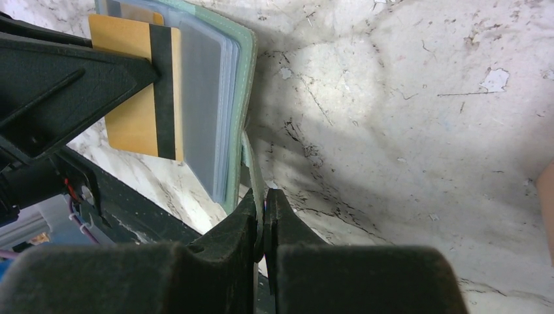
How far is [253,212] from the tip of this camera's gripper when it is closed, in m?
0.04

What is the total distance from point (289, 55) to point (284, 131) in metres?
0.04

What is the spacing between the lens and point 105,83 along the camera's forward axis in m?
0.16

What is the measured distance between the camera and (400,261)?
0.03 m

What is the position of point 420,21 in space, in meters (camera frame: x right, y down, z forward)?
(0.049, -0.048, 0.098)

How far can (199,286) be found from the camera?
4.1 centimetres

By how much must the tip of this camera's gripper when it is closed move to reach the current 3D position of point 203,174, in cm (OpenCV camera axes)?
(-3.6, -1.0, 1.3)

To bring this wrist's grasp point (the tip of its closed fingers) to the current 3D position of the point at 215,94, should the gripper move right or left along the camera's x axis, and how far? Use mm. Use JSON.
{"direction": "left", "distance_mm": 23}

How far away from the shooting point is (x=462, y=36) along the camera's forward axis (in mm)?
93

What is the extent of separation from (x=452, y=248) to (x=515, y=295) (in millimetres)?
28

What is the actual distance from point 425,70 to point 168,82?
136 mm

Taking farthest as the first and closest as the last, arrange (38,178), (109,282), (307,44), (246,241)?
(38,178) → (307,44) → (246,241) → (109,282)

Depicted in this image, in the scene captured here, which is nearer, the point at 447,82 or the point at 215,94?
the point at 447,82

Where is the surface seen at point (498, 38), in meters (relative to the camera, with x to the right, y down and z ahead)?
(0.069, -0.038, 0.088)

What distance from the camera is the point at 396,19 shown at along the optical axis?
0.334 ft

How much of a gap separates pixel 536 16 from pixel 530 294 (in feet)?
0.34

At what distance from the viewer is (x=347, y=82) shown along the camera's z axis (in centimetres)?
12.1

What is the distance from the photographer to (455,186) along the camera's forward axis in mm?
112

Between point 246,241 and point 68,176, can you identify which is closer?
point 246,241

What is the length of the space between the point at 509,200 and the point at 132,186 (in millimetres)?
305

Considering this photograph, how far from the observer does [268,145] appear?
16.1 centimetres

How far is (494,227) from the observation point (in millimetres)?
109

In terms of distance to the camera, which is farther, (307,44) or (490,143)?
(307,44)

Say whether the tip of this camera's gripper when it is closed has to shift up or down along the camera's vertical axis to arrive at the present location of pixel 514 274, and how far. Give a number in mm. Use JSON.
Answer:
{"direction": "down", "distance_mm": 28}

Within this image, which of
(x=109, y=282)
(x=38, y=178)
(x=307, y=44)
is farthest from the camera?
(x=38, y=178)

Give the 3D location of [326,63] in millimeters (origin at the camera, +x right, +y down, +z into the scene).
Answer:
(21, -41, 123)

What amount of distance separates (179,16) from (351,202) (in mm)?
133
